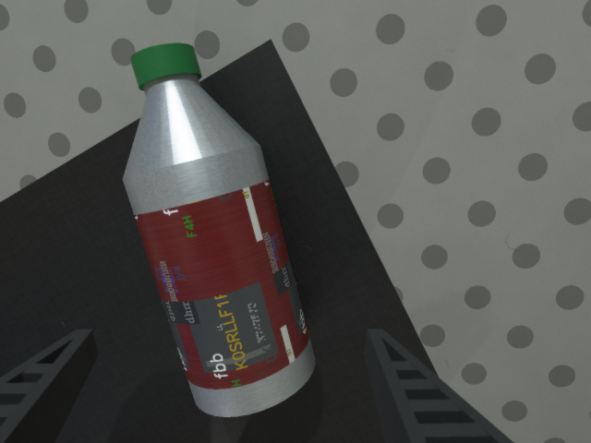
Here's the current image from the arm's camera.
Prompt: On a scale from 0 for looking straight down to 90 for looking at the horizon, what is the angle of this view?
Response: 14 degrees.

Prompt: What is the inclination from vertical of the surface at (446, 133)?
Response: 90 degrees.

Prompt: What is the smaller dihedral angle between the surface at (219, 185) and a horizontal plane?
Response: 33 degrees.

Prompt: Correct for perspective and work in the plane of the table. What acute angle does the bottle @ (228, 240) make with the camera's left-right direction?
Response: 76 degrees.

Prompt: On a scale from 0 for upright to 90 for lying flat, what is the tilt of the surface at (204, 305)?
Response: 90 degrees.

